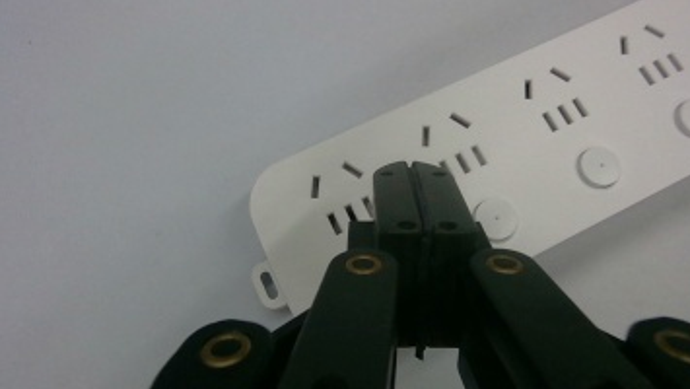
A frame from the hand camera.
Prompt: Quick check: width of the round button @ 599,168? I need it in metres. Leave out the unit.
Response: 0.014

